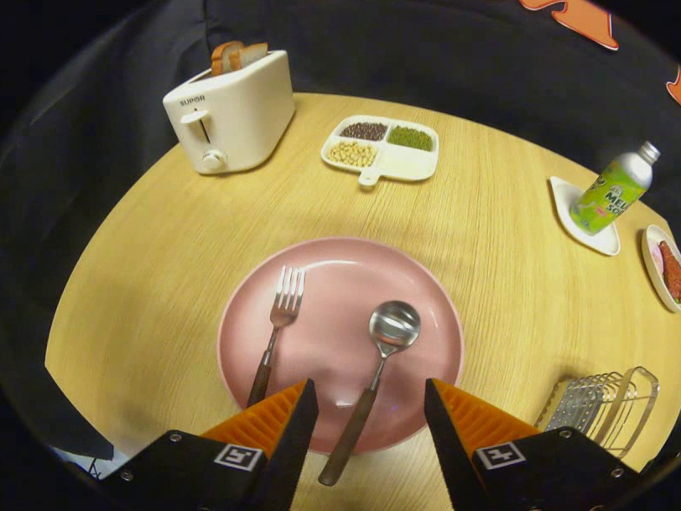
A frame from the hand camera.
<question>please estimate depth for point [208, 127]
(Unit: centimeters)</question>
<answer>The camera is 26.4 cm from point [208, 127].</answer>
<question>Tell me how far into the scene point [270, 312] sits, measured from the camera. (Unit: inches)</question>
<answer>The depth is 9.5 in.</answer>
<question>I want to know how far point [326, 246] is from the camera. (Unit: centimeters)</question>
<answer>Roughly 26.0 cm from the viewpoint.</answer>
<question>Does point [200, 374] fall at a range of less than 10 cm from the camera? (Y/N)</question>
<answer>N</answer>
